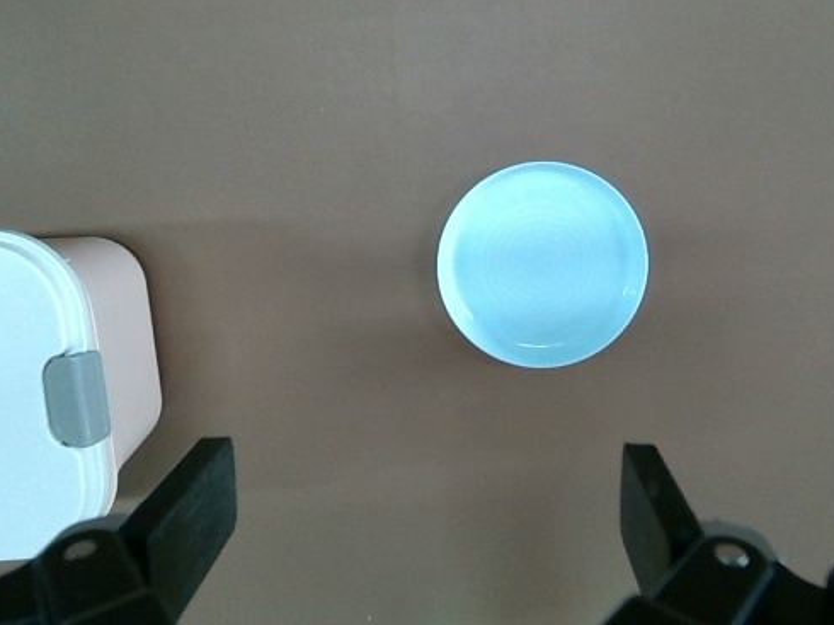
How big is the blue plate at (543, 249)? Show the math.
Physical size ~ 18.3 cm
Opposite edges: (438, 264), (647, 264)
Apparent size = 647 - 438 = 209 px
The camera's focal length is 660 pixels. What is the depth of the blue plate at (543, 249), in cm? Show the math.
Depth = focal length * physical size / apparent size = 660 * 18.3 / 209 = 57.8 cm
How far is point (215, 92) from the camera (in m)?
0.572
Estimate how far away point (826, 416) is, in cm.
61.3
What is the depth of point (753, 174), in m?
0.582
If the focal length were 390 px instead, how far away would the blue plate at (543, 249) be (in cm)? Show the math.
Depth = focal length * physical size / apparent size = 390 * 18.3 / 209 = 34.1 cm
